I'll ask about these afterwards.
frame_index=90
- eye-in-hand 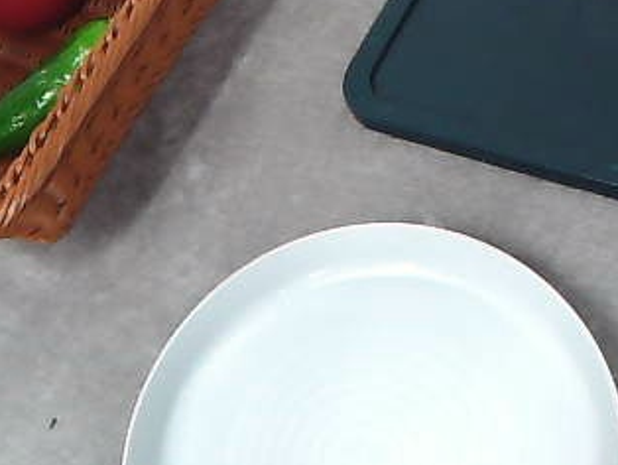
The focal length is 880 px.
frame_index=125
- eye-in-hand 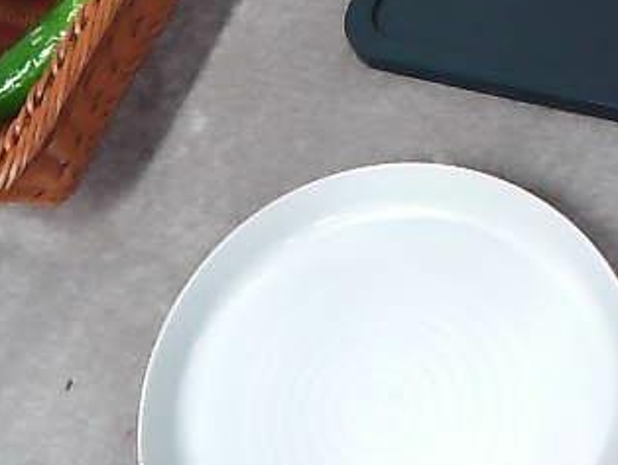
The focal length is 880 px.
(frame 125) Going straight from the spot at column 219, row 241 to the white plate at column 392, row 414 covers 0.116 m.
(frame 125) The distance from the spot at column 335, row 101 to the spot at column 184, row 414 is 0.151 m.
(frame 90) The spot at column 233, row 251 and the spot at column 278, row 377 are 0.070 m apart.
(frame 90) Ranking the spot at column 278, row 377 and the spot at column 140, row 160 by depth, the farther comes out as the spot at column 140, row 160.
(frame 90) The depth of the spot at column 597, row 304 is 0.328 m.
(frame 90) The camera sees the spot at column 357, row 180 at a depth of 0.393 m.
